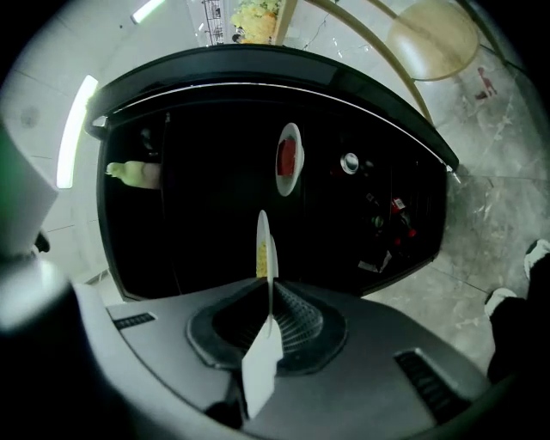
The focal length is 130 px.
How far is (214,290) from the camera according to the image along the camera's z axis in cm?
7.5

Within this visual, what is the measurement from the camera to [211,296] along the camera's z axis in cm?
6.7

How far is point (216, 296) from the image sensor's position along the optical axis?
0.067 meters

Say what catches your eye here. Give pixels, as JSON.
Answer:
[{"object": "pale green vegetable", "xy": [130, 174]}, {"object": "plate", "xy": [264, 250]}, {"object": "fridge door", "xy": [266, 67]}]
